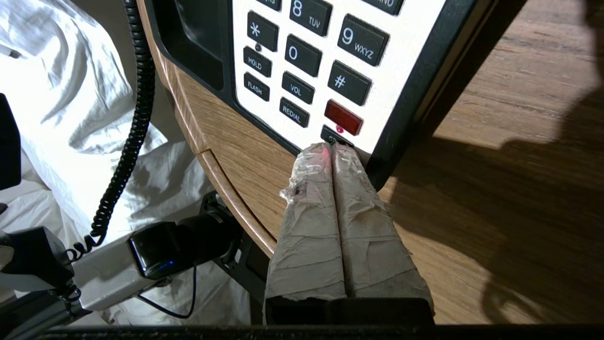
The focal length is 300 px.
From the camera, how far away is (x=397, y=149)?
3.86 inches

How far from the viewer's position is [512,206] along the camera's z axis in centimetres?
11.2

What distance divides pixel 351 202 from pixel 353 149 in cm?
2.4

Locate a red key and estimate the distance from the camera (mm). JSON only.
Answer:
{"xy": [343, 117], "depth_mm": 100}

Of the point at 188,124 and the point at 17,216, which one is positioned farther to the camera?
the point at 17,216

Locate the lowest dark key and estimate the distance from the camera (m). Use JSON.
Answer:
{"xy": [333, 137], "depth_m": 0.110}

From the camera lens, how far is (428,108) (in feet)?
0.301

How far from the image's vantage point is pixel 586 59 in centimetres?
8.2

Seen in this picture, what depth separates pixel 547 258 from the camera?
0.368 ft

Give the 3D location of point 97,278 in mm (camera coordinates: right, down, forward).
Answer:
(-268, 145, 399)

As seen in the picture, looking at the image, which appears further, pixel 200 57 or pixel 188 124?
pixel 188 124

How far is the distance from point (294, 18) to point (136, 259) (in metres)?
0.432

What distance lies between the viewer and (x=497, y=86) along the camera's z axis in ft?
0.323

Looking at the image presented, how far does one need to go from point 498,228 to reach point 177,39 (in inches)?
6.90

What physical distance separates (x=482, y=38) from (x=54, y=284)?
0.489 metres

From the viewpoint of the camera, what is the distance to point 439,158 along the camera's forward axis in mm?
123

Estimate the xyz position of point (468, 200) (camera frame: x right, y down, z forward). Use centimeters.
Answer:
(6.8, 1.3, 12.2)

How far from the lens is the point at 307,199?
0.091 meters

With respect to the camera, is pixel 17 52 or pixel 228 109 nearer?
pixel 228 109
